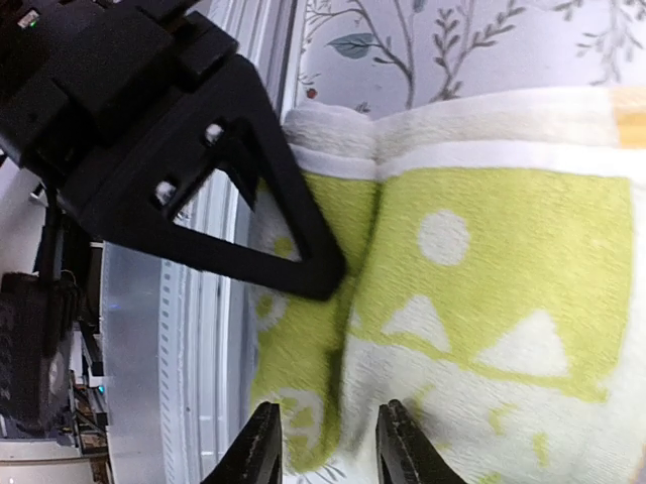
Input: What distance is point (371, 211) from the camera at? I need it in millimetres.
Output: Approximately 111 millimeters
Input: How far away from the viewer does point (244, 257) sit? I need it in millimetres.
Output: Approximately 96 millimeters
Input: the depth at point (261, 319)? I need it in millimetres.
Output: Approximately 109 millimeters
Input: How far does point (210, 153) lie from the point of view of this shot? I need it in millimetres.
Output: Approximately 91 millimeters
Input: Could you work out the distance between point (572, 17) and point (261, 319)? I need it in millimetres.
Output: Approximately 145 millimeters
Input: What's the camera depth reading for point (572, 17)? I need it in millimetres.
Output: Approximately 75 millimeters
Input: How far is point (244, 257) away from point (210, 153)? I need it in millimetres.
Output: Approximately 31 millimeters
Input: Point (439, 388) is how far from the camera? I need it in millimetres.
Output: Approximately 85 millimeters
